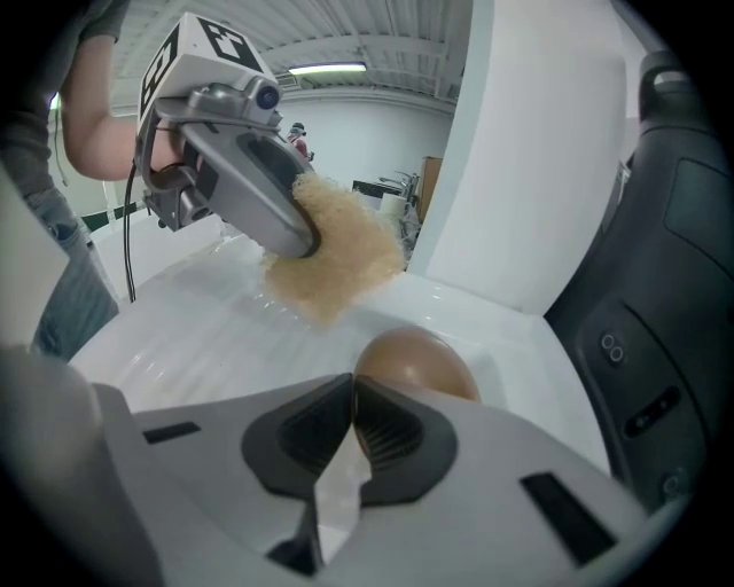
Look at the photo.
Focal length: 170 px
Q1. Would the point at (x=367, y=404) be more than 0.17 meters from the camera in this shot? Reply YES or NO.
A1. NO

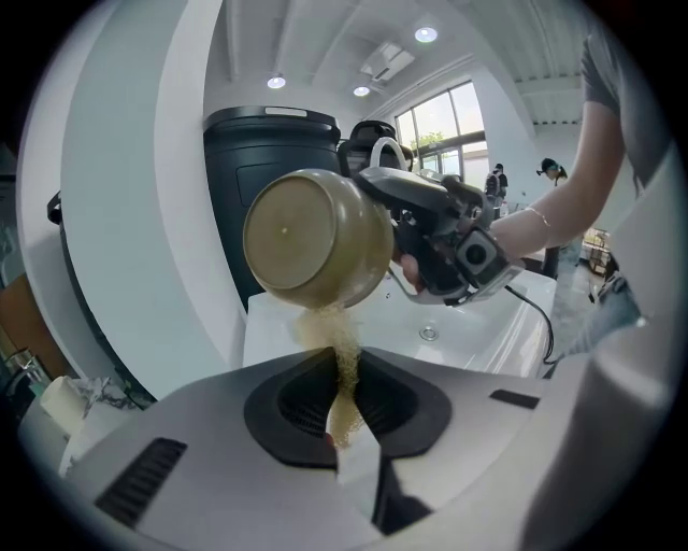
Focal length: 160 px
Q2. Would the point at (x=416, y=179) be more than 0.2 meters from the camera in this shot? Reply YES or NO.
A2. NO

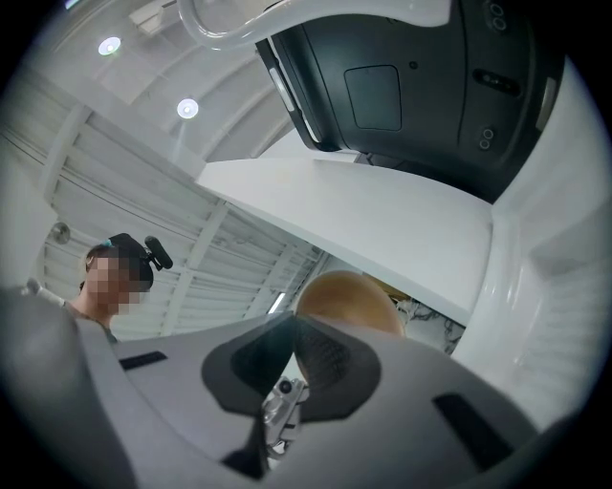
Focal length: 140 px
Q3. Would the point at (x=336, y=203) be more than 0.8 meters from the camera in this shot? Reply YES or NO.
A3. NO

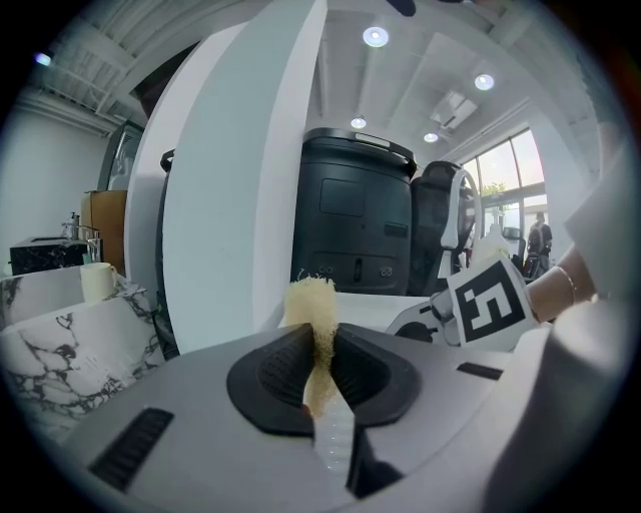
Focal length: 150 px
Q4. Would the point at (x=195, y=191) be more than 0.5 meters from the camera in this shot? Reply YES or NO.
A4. NO

